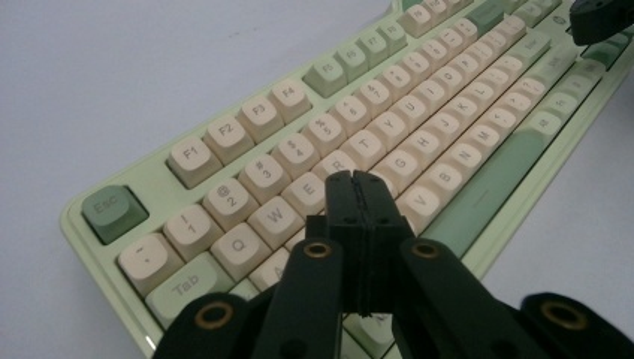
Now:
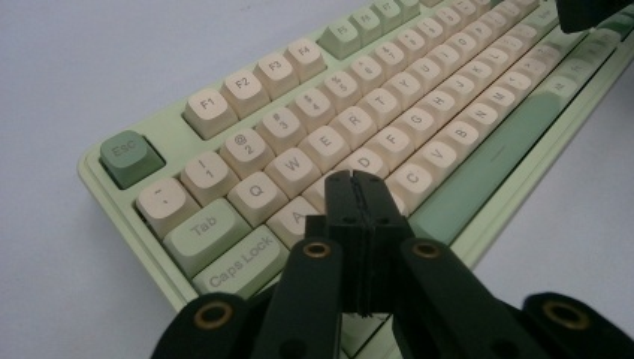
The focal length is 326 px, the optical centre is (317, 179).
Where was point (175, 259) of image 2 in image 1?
[158, 320]
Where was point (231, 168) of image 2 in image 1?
[214, 221]
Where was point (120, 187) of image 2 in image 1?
[102, 243]
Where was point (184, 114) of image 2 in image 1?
[168, 161]
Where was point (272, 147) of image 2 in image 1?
[256, 196]
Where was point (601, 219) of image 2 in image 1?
[584, 257]
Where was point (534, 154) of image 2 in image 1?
[517, 196]
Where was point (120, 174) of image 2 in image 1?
[102, 229]
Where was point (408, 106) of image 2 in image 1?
[392, 148]
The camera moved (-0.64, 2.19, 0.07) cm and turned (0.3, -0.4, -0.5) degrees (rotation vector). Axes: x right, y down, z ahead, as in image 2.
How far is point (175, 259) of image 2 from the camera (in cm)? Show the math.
Match in image 1: (158, 320)
Lens distortion: small
With the camera's turn undone = (158, 320) rotated by (-0.3, 0.4, 0.5) degrees = (159, 320)
Parallax in y = 320 - 259 = 61 px
Pixels from centre = 320 - 179 = 141 px
Depth = (focal length · move down - pixels from centre · move ahead) / parallax = (326 · 2.19 - 141 · 0.07) / 61 = (713.94 - 9.87) / 61 = 704.07 / 61 = 11.5 cm
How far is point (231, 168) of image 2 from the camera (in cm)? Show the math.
Match in image 1: (214, 221)
Lens distortion: small
With the camera's turn undone = (214, 221) rotated by (-0.3, 0.4, 0.5) degrees = (216, 222)
Parallax in y = 222 - 168 = 54 px
Pixels from centre = 222 - 179 = 43 px
Depth = (focal length · move down - pixels from centre · move ahead) / parallax = (326 · 2.19 - 43 · 0.07) / 54 = (713.94 - 3.01) / 54 = 710.93 / 54 = 13.2 cm
